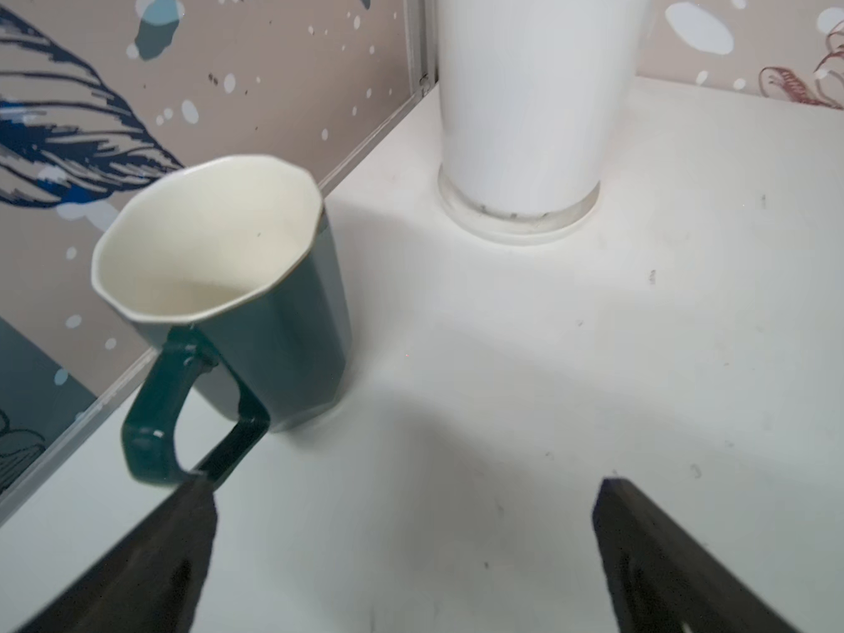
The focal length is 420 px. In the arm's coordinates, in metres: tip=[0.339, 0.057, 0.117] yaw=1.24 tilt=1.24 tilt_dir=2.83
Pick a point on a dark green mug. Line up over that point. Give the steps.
Dark green mug: pixel (202, 219)
Where the gripper would land: (424, 586)
Error right in the image ≈ -0.094 m
Error up in the image ≈ 0.113 m
Image right, in the arm's axes = (cos(yaw), sin(yaw)) = (cos(1.24), sin(1.24)) = (0.325, 0.946)
Image up, in the arm's axes = (-sin(yaw), cos(yaw)) = (-0.946, 0.325)
Move = error right × image right + error up × image up = -0.094 × (0.325, 0.946) + 0.113 × (-0.946, 0.325) = (-0.137, -0.052) m
Goal = tip + move = (0.339, 0.057) + (-0.137, -0.052) = (0.202, 0.005) m
Distance to move = √((-0.137)² + (-0.052)²) = 0.147 m
Lined up to begin with (within 0.02 m)? 0.147 ≥ 0.02, so no
